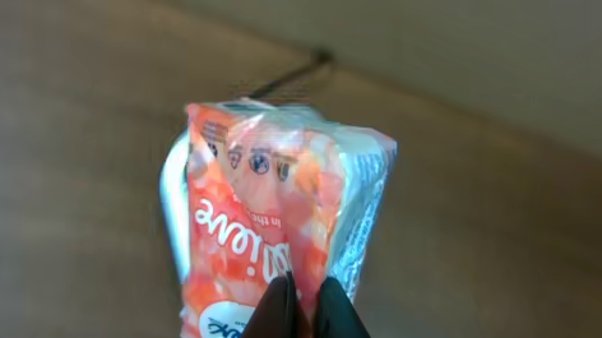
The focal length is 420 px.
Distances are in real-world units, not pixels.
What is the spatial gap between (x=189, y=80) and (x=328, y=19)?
0.109 m

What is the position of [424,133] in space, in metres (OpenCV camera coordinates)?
(0.106, -0.031, 0.354)

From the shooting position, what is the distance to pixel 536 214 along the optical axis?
38.1 centimetres

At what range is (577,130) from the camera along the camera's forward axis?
394mm

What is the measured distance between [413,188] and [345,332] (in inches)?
10.95

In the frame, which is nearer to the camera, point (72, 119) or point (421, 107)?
point (72, 119)

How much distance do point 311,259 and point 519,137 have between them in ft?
1.262

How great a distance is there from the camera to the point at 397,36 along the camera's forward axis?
0.303 meters

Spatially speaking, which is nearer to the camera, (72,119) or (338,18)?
(72,119)

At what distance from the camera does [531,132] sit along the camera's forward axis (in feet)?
1.328

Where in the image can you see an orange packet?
[273, 223]

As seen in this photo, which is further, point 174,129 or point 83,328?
point 174,129

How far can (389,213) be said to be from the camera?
1.043 ft

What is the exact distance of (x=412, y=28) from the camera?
0.965ft

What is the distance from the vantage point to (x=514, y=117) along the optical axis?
1.271 feet

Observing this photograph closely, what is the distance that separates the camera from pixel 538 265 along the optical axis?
0.365m

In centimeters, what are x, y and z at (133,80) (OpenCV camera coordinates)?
(-10.9, -5.7, 26.6)

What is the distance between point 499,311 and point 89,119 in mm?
332
